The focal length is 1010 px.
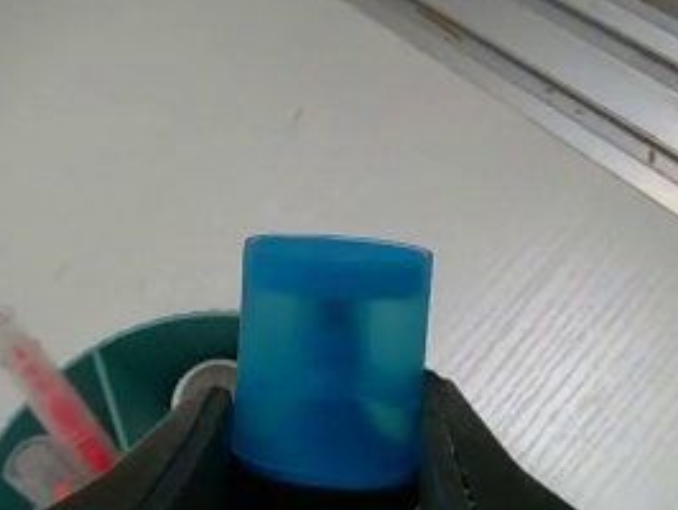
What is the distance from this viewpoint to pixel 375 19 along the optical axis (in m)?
0.426

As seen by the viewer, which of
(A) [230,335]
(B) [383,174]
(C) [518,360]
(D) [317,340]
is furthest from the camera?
(B) [383,174]

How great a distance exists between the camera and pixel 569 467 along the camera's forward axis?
316mm

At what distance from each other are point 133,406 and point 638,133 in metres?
0.208

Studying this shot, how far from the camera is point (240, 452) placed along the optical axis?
0.128 m

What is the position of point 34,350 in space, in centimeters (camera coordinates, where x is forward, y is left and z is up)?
(21.5, 6.4, -2.0)

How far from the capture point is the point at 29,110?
46.2 cm

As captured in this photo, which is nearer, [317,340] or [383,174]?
[317,340]

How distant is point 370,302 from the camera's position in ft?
0.423

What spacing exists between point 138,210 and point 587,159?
0.182 meters

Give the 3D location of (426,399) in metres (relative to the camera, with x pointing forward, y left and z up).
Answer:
(0.133, -0.012, -0.019)

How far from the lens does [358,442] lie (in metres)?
0.129

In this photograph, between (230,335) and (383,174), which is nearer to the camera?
(230,335)

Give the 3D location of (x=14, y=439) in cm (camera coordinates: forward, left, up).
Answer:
(28.6, 9.2, -5.2)

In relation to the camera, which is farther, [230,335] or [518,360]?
[518,360]

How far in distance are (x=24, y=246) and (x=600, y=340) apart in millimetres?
246

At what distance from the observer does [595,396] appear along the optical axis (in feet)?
1.055

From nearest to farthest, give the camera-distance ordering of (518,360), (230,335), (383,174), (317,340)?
1. (317,340)
2. (230,335)
3. (518,360)
4. (383,174)

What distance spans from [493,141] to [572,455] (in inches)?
4.67

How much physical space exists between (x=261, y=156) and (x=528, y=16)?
4.78 inches

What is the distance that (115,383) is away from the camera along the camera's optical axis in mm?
287

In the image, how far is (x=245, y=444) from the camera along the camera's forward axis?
0.132 metres

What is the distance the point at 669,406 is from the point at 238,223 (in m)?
0.177
